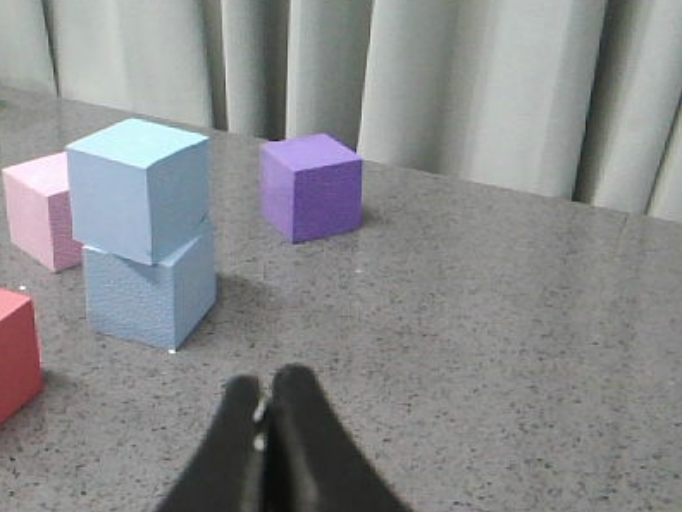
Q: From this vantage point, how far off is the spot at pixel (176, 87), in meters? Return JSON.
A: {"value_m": 0.848}
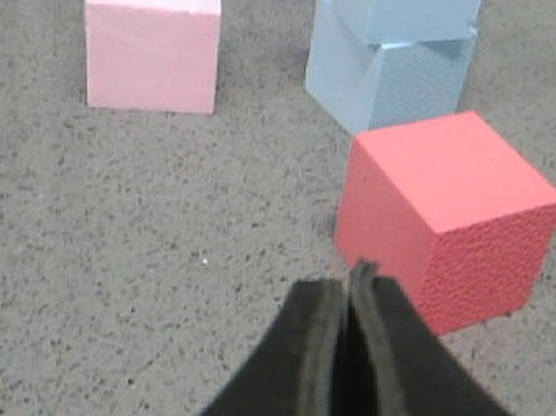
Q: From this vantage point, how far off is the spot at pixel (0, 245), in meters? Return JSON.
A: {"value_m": 0.335}
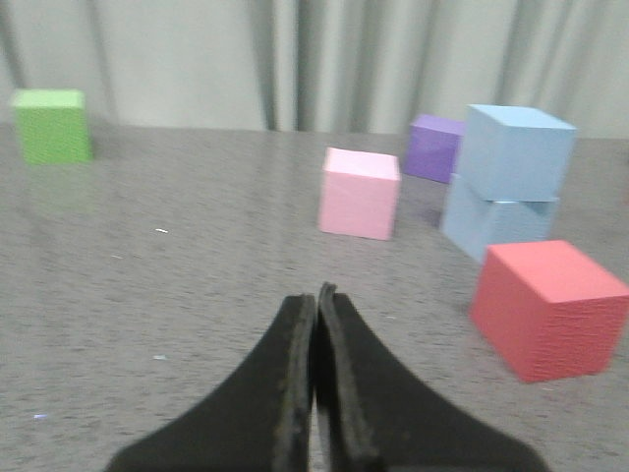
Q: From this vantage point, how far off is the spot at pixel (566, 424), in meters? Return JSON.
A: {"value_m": 0.265}
